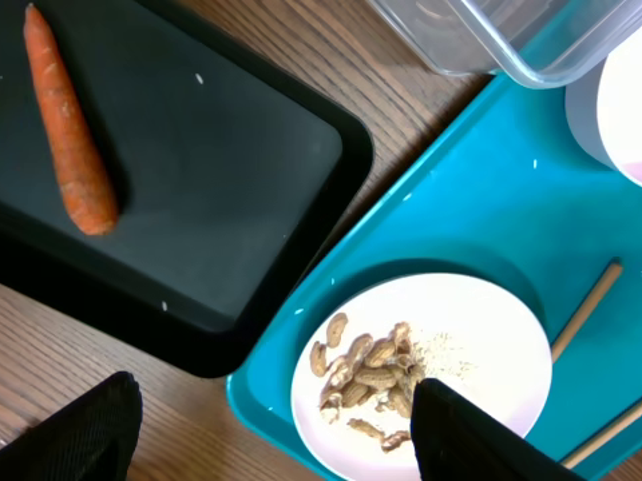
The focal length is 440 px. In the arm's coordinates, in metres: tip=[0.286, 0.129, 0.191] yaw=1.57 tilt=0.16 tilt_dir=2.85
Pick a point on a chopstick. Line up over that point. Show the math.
Chopstick: at (641, 408)
Going straight down, the gripper lands at: (262, 203)
Error right in the picture ≈ 0.300 m
Error up in the picture ≈ -0.165 m
Picture right, in the arm's axes = (cos(yaw), sin(yaw)) = (cos(1.57), sin(1.57)) = (0.001, 1.000)
Picture up, in the arm's axes = (-sin(yaw), cos(yaw)) = (-1.000, 0.001)
Move = error right × picture right + error up × picture up = 0.300 × (0.001, 1.000) + (-0.165) × (-1.000, 0.001) = (0.165, 0.300) m
Goal = tip + move = (0.286, 0.129) + (0.165, 0.300) = (0.451, 0.429) m
Distance to move = √(0.165² + 0.300²) = 0.342 m
Lined up before the move (within 0.02 m)? 0.342 ≥ 0.02, so no
